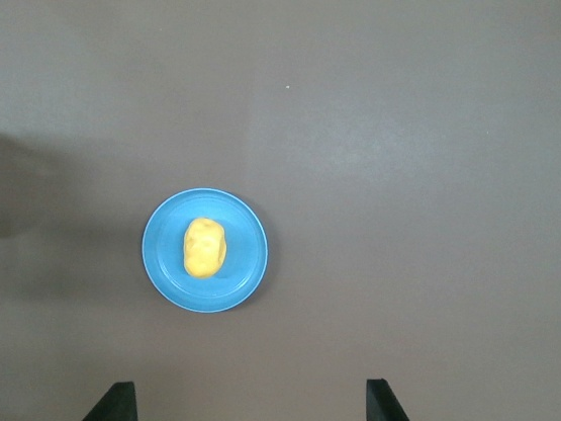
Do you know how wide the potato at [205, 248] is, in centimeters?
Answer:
Approx. 7 cm
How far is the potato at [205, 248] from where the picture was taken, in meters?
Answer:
Approx. 0.59 m
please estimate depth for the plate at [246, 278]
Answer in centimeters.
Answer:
Approx. 64 cm
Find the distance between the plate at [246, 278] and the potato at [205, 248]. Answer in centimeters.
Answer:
Approx. 9 cm
